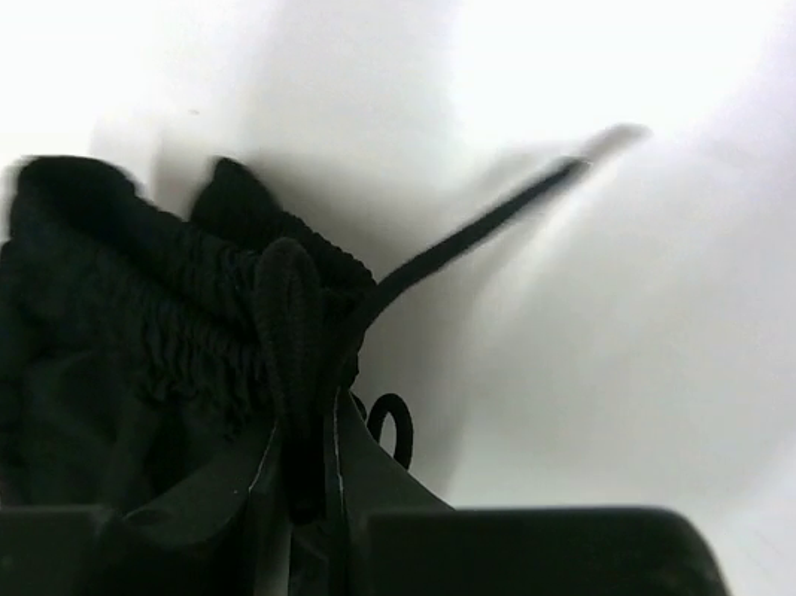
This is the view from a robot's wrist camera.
1. Is the gathered waistband at pixel (x=169, y=337) on the left or right of the gripper as seen in the photo?
Left
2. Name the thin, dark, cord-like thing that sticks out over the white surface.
A drawstring
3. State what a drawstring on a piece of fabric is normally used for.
Tightening or cinching the opening
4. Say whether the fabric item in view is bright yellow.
No, it's black.
